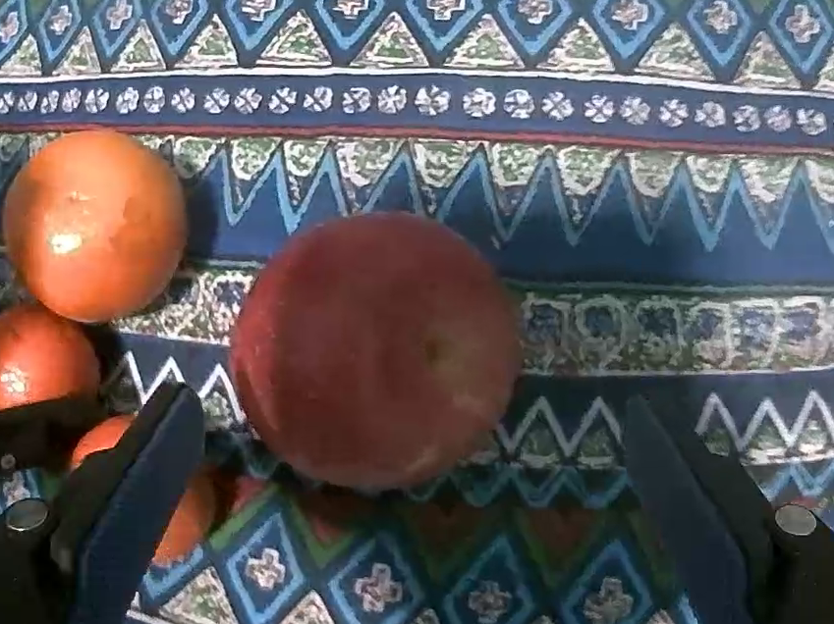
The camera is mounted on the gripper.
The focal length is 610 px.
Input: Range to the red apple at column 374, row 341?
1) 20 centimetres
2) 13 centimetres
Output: 2) 13 centimetres
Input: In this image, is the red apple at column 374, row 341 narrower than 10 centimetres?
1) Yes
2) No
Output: 1) Yes
